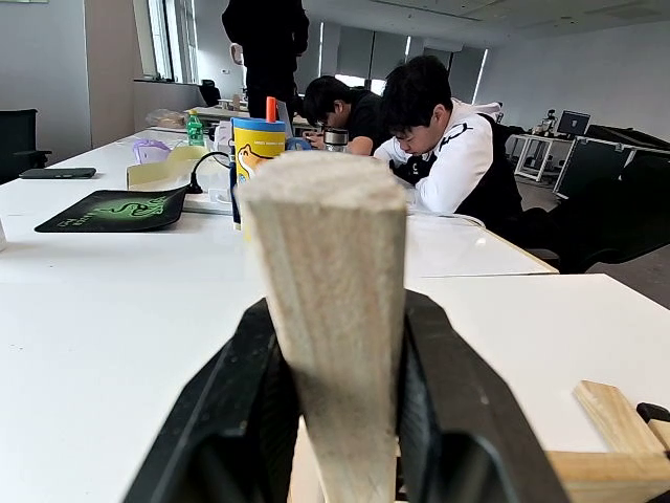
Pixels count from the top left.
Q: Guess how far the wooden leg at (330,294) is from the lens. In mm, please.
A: approximately 57 mm
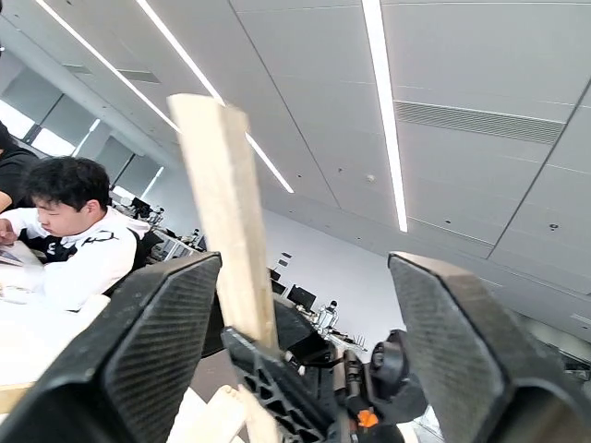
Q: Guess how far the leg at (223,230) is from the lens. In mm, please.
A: approximately 135 mm
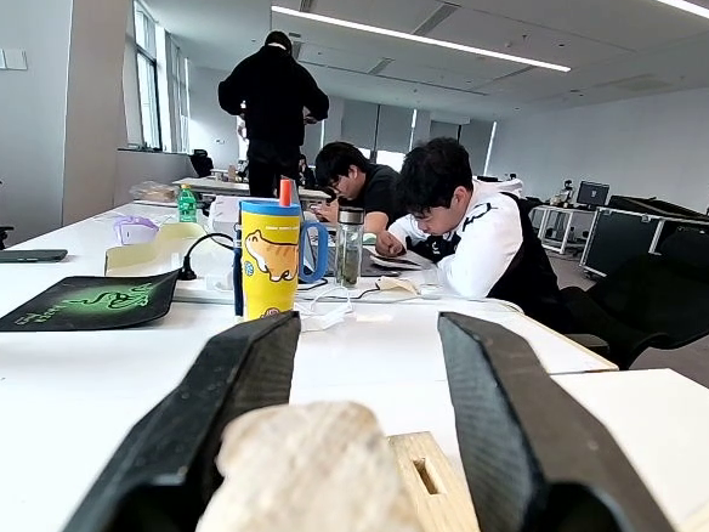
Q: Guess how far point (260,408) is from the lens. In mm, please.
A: approximately 71 mm
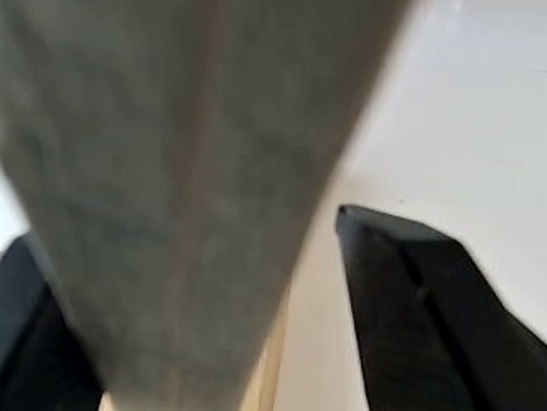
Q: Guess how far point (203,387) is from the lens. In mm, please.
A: approximately 70 mm
